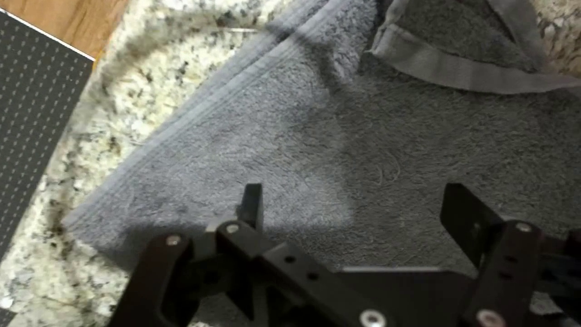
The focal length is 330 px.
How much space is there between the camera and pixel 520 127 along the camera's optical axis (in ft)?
0.703

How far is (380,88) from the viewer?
0.655ft

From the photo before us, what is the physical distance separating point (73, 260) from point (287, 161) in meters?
0.162

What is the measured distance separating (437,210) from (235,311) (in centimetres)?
15.3

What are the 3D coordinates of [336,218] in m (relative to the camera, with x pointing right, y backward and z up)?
(0.028, -0.217, -0.036)

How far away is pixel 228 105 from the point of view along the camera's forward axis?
202mm

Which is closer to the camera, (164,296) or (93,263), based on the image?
(164,296)

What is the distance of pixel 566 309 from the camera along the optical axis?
112mm

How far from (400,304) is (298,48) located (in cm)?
15.7

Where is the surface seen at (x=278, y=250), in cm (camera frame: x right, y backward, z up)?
(-0.4, -9.5, -2.5)

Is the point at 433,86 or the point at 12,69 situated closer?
the point at 433,86

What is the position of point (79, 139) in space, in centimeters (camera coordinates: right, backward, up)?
(-13.1, -20.5, 1.5)

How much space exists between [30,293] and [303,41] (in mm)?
250

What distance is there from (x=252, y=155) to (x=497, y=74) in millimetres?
159

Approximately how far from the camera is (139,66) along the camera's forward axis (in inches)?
7.81

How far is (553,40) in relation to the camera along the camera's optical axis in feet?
0.783

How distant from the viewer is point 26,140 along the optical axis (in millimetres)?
977

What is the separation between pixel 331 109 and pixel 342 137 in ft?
0.062

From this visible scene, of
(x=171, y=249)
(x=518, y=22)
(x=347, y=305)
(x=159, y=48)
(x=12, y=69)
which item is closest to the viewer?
(x=347, y=305)

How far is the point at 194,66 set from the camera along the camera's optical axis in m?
0.203

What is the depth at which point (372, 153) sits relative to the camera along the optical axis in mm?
207

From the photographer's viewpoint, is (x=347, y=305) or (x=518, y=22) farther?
(x=518, y=22)

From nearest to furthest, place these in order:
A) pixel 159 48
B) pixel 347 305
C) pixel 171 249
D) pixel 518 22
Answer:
pixel 347 305
pixel 171 249
pixel 159 48
pixel 518 22
